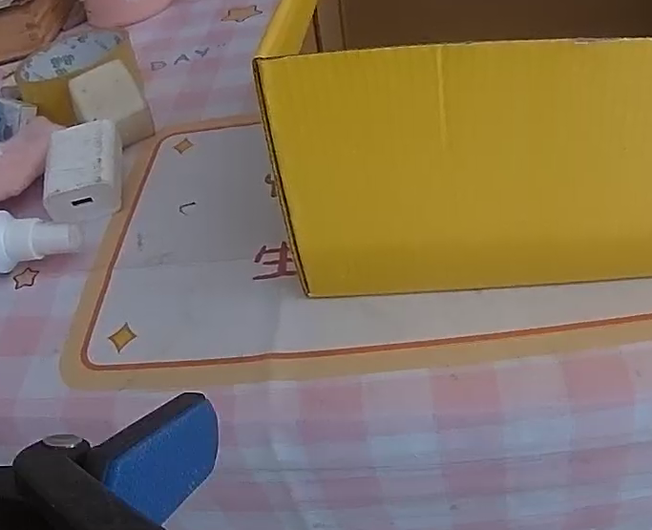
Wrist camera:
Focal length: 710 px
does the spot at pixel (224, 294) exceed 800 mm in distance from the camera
nope
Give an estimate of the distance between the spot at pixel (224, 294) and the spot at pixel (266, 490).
92 mm
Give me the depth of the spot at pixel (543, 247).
287 mm
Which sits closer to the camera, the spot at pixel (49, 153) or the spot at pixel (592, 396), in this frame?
the spot at pixel (592, 396)
